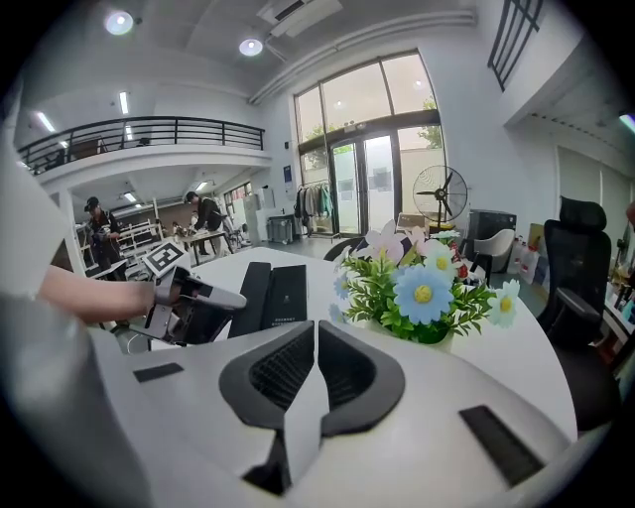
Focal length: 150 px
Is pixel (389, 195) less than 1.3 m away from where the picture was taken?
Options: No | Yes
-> No
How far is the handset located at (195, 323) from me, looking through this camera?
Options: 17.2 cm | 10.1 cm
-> 17.2 cm
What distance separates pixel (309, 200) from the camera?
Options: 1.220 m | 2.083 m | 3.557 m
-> 3.557 m
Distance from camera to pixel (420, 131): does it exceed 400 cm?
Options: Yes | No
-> No
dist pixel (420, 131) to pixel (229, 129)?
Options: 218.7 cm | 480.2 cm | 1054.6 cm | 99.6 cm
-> 480.2 cm
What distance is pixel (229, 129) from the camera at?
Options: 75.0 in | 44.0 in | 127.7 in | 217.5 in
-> 127.7 in
